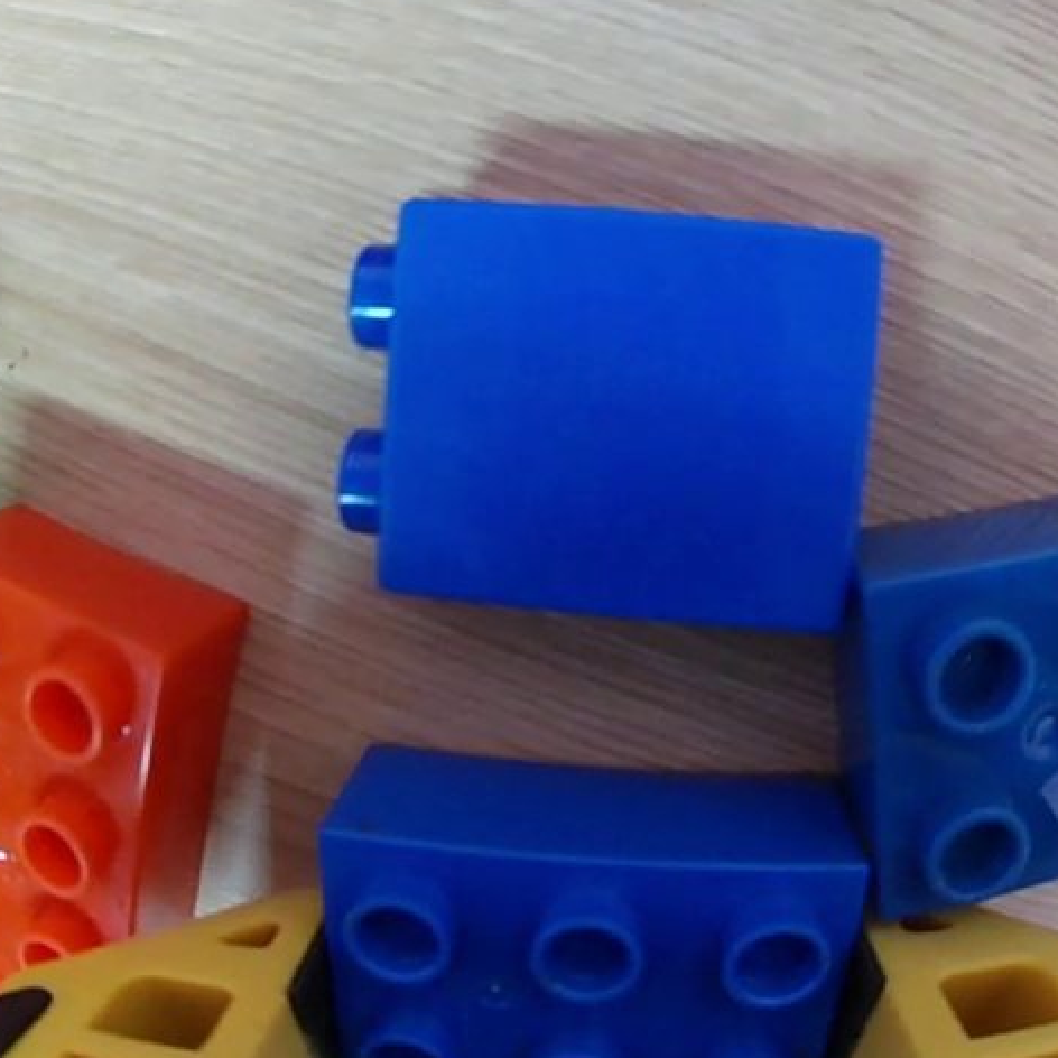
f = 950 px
Would you say the blue lego brick at pixel column 630, row 391 is narrower than 5cm? Yes or no?
=> yes
Moving the blue four-stud lego at pixel column 1023, row 642 toward the blue lego brick at pixel column 630, row 391: is that a move to the left or to the right in this view?
=> left
Across the image, toward the red lego at pixel column 70, row 662, which way does the blue four-stud lego at pixel column 1023, row 642 need to go? Left or right?
=> left
Compared to the blue lego brick at pixel column 630, row 391, which way vertically is the red lego at pixel column 70, row 662 in the image, down or up?
=> down
Moving the blue four-stud lego at pixel column 1023, row 642 toward the blue lego brick at pixel column 630, row 391: up or down, as seen in the picture?
=> up
